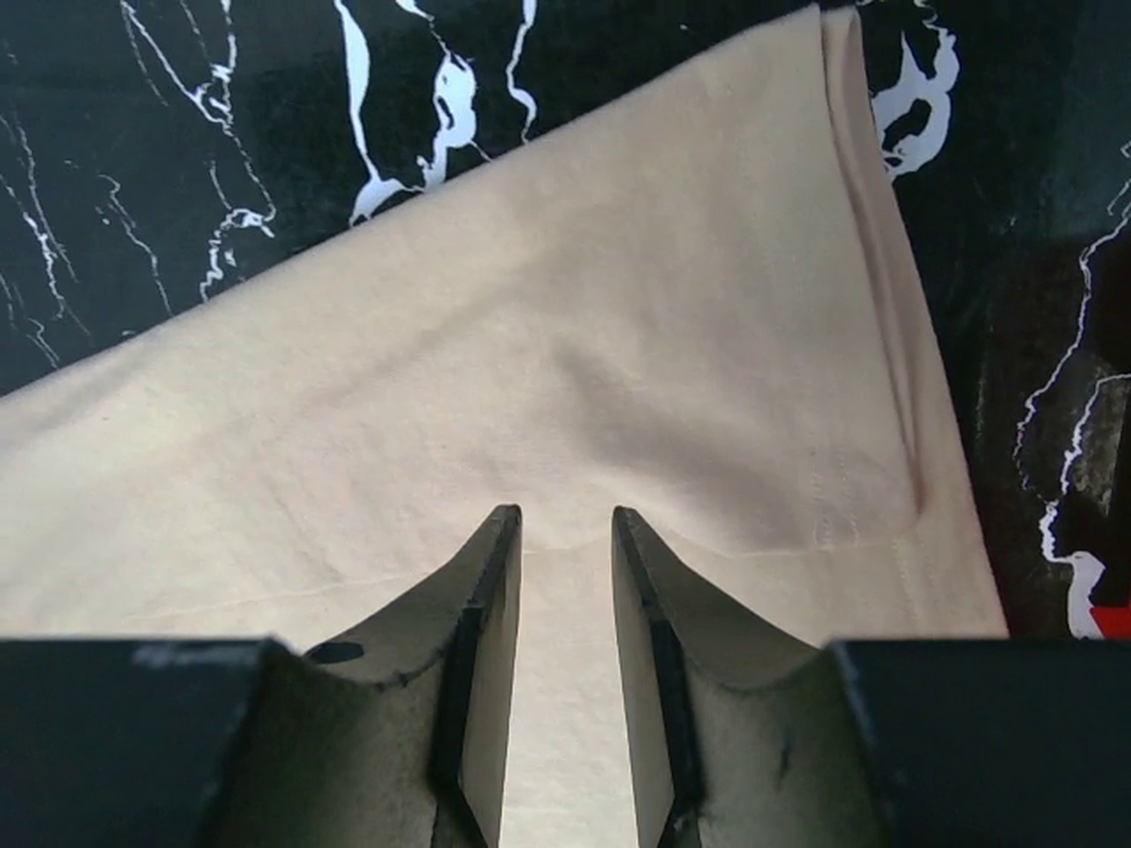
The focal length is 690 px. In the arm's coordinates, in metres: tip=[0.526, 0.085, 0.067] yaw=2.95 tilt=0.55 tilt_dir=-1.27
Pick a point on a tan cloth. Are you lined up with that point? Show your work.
Tan cloth: at (658, 313)
Spot straight below the gripper: (619, 429)
Error right in the picture: about 0.010 m
Error up in the picture: about 0.033 m
Picture right, in the arm's axes = (cos(yaw), sin(yaw)) = (cos(2.95), sin(2.95)) = (-0.982, 0.190)
Picture up, in the arm's axes = (-sin(yaw), cos(yaw)) = (-0.190, -0.982)
Move = error right * picture right + error up * picture up = 0.010 * (-0.982, 0.190) + 0.033 * (-0.190, -0.982) = (-0.016, -0.031) m
New position = tip + move = (0.526, 0.085) + (-0.016, -0.031) = (0.510, 0.054) m
Distance to move = sqrt((-0.016)^2 + (-0.031)^2) = 0.035 m
Lined up (within 0.02 m)? 0.035 >= 0.02, so no
